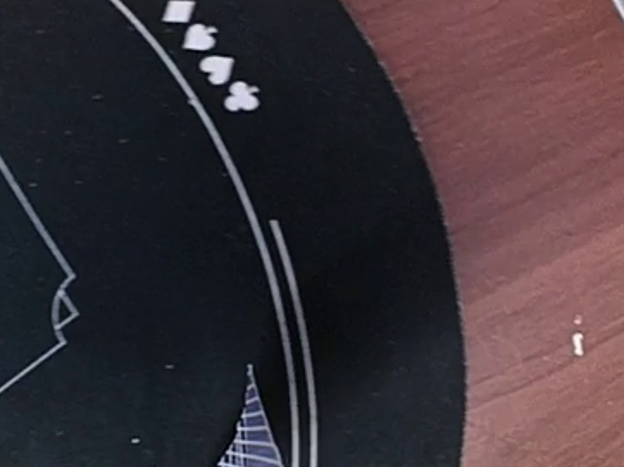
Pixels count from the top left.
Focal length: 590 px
The point at (321, 116) lies at roughly 0.161 m from the camera.
The point at (414, 118) sits 0.164 m from the camera.
The point at (368, 290) is at a depth of 0.162 m.
